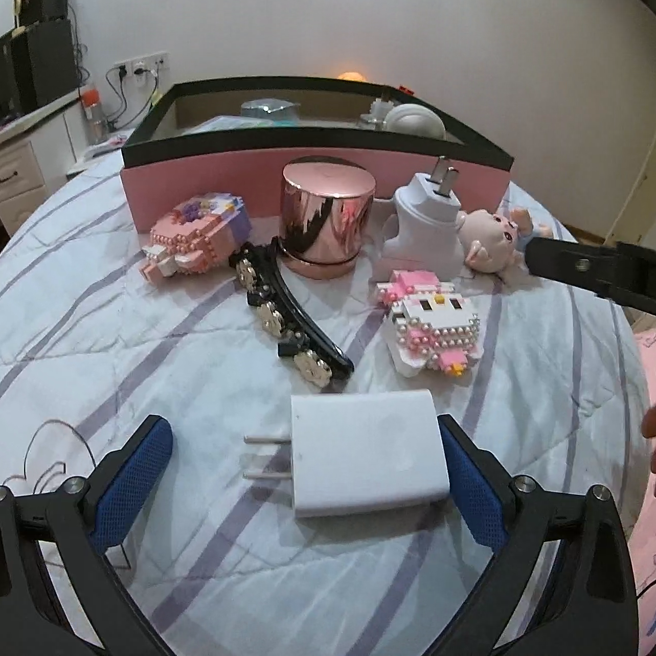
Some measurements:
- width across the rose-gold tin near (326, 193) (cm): 4.1
